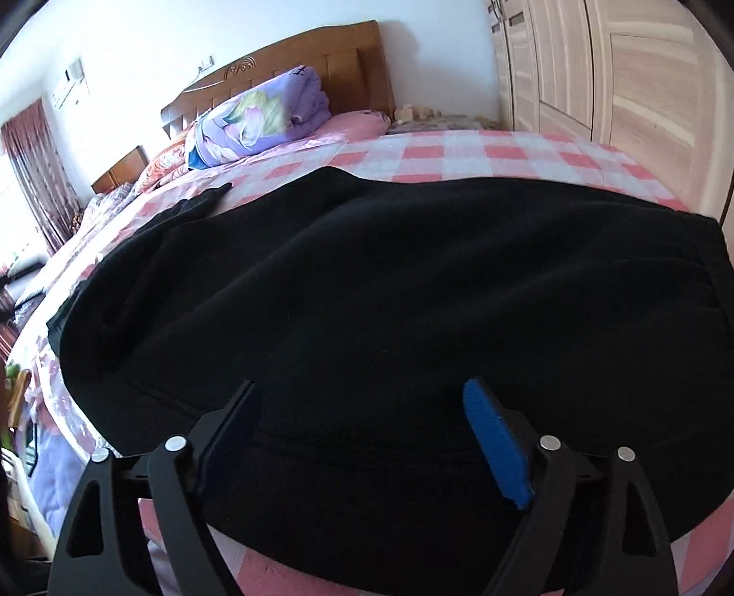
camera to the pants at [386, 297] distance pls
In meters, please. Roughly 0.163 meters from the viewpoint.
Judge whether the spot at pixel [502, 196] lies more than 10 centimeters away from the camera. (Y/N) Y
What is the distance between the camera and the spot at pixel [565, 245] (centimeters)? Close to 16.0 centimeters.
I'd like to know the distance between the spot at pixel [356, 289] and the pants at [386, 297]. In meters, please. About 0.020 meters.
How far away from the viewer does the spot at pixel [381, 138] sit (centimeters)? The camera is 44.8 centimeters from the spot at pixel [381, 138].
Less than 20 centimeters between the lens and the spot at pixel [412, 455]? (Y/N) Y
